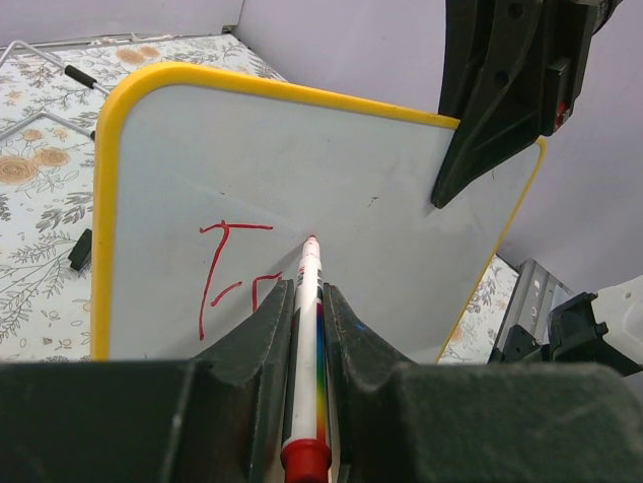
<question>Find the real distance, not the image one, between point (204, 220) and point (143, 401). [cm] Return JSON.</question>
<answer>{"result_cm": 12.8}</answer>
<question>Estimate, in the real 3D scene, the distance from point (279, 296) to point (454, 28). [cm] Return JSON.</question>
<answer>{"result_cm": 18.6}</answer>
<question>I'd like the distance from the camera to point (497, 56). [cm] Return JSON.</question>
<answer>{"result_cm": 20.9}</answer>
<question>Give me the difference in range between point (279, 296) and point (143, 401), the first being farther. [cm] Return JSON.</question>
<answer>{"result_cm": 9.2}</answer>
